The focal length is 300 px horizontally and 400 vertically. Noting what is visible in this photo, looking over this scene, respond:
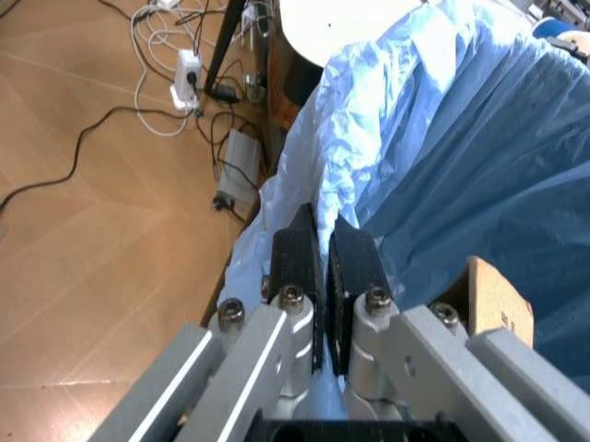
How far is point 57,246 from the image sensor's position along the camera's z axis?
782 millimetres

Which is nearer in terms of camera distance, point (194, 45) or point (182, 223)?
point (182, 223)

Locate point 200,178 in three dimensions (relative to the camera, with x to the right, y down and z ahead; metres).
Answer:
(-0.336, -0.120, 1.067)

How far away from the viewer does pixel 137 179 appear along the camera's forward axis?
96.2cm

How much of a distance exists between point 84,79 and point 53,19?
237mm

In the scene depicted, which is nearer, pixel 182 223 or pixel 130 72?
pixel 182 223

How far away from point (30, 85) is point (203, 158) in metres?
0.546

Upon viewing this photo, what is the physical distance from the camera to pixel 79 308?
2.451 ft

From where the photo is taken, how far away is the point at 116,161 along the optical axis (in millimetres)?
952

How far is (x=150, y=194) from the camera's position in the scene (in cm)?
95.7

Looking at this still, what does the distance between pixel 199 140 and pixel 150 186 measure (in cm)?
24.8

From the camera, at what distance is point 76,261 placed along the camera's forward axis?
78.6 cm

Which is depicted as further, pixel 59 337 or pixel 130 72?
pixel 130 72

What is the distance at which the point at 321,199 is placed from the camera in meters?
0.121

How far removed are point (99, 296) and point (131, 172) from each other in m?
0.326

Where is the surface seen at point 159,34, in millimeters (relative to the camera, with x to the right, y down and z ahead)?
(-585, -610, 1276)

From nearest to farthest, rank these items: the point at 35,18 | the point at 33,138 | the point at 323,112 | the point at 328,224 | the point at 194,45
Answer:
the point at 328,224 < the point at 323,112 < the point at 33,138 < the point at 35,18 < the point at 194,45

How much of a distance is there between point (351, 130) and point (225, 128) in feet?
3.798

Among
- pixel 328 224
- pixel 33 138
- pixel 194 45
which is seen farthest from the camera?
pixel 194 45

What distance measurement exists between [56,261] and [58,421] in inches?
11.64

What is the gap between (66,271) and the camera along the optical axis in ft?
2.518

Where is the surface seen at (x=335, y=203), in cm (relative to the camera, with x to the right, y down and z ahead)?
(1.7, -0.6, 12.2)

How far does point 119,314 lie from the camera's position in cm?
78.1
